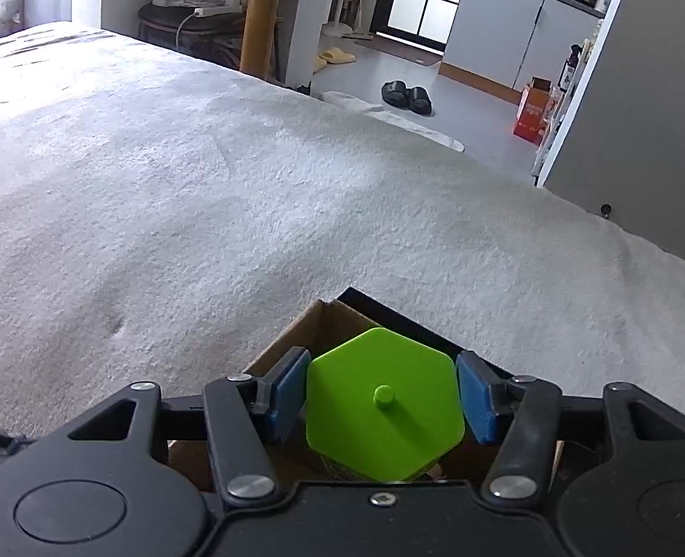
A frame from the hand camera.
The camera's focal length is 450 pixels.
<question>For the spot at pixel column 159, row 50 and the spot at pixel column 588, row 33, which is farther from the camera?
[A] the spot at pixel column 159, row 50
[B] the spot at pixel column 588, row 33</question>
<answer>B</answer>
<question>So how far is the spot at pixel column 175, row 300 from the spot at pixel column 684, row 257?
[A] 1.8 m
[B] 0.7 m
[C] 1.1 m
[D] 0.4 m</question>
<answer>A</answer>
<question>how far away is the spot at pixel column 273, row 203 from the camera in this shot
[A] 0.5 m
[B] 1.0 m
[C] 2.2 m</question>
<answer>A</answer>
<question>Give me the range from the camera to the spot at pixel column 684, row 257.
[A] 1.3 m
[B] 2.4 m</question>
<answer>A</answer>
<question>Depth comparison between the spot at pixel column 175, row 300 and the spot at pixel column 580, row 139: which is farther?
[A] the spot at pixel column 580, row 139
[B] the spot at pixel column 175, row 300</question>
<answer>A</answer>
